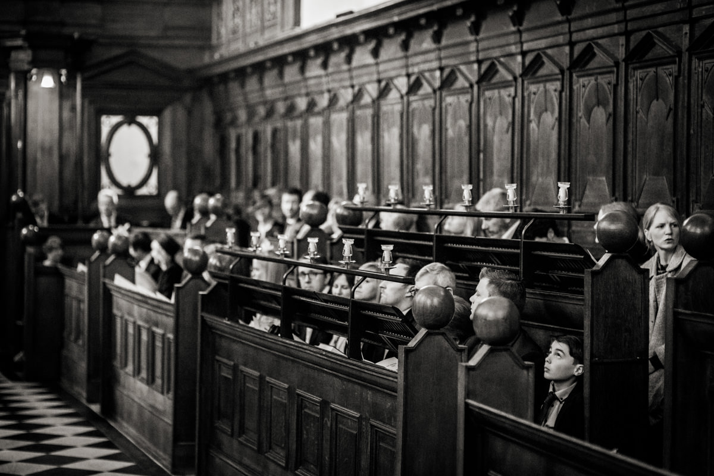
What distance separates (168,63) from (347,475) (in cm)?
1244

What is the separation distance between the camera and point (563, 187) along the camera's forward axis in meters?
5.27

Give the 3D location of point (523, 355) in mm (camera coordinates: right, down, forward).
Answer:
(816, 577, 4676)

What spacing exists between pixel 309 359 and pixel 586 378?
1480 mm

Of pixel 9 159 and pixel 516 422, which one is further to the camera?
pixel 9 159

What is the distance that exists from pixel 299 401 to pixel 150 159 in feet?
38.4

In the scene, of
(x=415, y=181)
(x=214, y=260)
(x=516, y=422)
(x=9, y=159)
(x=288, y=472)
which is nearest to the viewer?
(x=516, y=422)

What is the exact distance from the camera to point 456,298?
4.71 m

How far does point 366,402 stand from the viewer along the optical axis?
444 centimetres

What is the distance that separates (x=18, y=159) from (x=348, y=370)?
11365 millimetres

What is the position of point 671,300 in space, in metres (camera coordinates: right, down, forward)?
(1.35, 0.27, 4.08)

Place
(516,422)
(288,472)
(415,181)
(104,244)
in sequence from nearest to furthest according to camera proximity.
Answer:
(516,422) < (288,472) < (104,244) < (415,181)

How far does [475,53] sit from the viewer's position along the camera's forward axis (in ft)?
32.1

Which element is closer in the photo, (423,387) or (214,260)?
(423,387)

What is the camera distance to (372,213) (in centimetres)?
1009

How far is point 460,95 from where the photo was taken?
1009 centimetres

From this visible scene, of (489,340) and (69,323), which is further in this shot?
(69,323)

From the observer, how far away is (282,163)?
551 inches

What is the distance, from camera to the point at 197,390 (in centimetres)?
633

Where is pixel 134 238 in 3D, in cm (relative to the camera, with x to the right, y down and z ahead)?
(-231, 1, 986)

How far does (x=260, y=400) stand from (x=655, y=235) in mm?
2436

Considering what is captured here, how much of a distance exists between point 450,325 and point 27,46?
36.9 feet

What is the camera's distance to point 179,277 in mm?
8664
